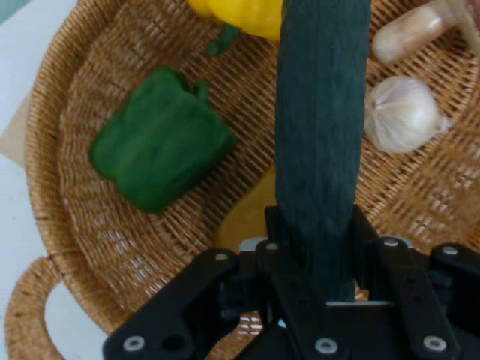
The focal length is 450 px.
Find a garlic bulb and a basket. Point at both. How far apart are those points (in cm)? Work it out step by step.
Garlic bulb: pixel (403, 119), depth ≈ 27.6 cm
Basket: pixel (114, 254), depth ≈ 30.3 cm
Gap across the image ≈ 20.2 cm
Depth gap = 30.3 − 27.6 = 2.7 cm
Distance = √(gap across the image² + depth gap²) = √(20.2² + 2.7²) = 20.4 cm
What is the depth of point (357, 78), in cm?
16.2
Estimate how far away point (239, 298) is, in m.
0.142
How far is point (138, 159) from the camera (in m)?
0.269
